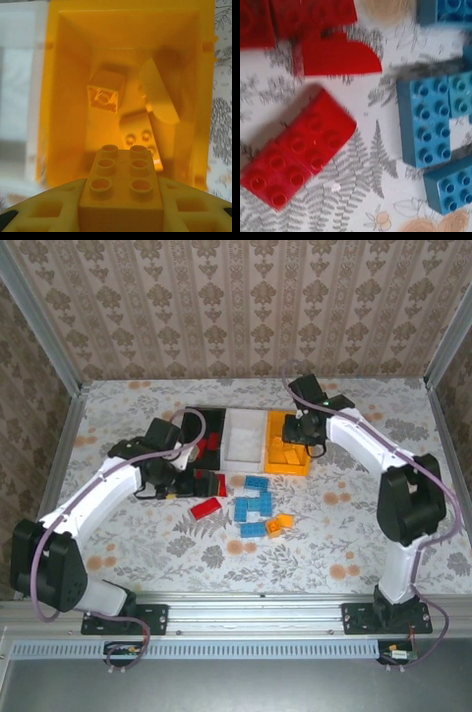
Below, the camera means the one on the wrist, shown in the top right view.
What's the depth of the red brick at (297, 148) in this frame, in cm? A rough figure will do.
18 centimetres

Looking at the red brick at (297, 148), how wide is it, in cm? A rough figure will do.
4 centimetres

